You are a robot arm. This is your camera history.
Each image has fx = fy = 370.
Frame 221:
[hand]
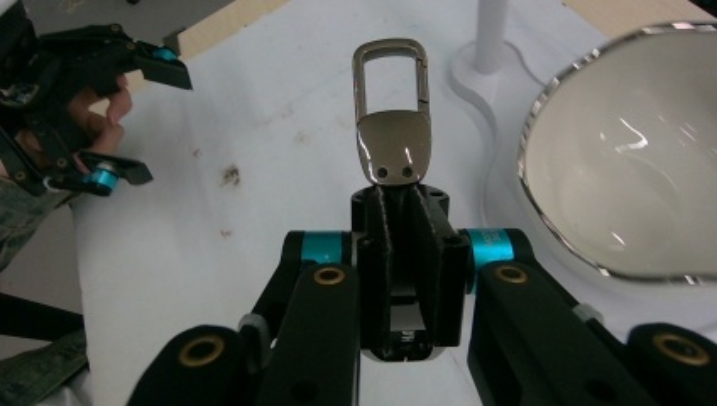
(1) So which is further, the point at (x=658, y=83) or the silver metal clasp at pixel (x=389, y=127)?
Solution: The point at (x=658, y=83) is the farther one.
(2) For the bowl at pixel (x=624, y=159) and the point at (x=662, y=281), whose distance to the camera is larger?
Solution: The bowl at pixel (x=624, y=159) is further away.
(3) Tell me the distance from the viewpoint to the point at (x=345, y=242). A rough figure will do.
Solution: I'd say 9 centimetres.
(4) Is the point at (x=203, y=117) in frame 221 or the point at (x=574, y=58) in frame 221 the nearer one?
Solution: The point at (x=574, y=58) in frame 221, I think.
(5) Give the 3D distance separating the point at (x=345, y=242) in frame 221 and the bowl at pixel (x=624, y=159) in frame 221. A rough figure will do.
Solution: 23 centimetres
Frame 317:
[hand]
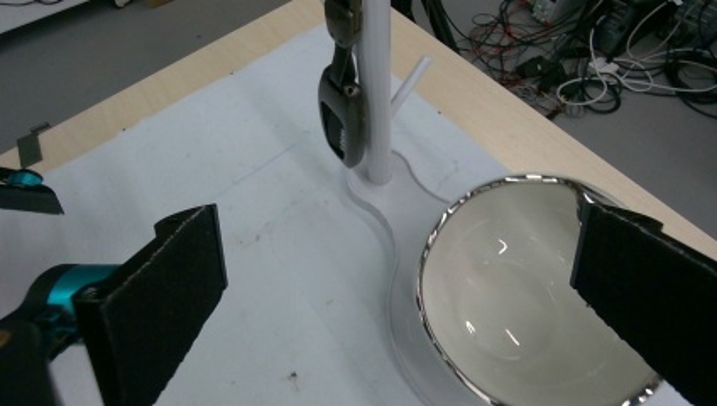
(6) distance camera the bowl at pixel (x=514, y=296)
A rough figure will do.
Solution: Roughly 26 centimetres.
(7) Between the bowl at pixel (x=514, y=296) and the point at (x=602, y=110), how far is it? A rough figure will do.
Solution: Roughly 114 centimetres.
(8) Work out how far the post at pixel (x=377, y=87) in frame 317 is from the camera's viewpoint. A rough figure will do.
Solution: Looks like 23 centimetres.
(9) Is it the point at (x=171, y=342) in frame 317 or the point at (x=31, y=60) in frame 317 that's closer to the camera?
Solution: The nearer one is the point at (x=171, y=342) in frame 317.
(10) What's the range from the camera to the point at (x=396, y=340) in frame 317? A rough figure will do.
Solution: Roughly 26 centimetres.
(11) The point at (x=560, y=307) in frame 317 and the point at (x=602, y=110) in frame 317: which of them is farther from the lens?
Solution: The point at (x=602, y=110) in frame 317 is farther.
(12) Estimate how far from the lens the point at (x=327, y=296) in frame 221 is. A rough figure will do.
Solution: Roughly 7 centimetres.
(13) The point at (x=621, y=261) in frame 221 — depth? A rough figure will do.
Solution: It's 22 centimetres away.
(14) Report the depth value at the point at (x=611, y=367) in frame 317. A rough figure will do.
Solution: About 20 centimetres from the camera.
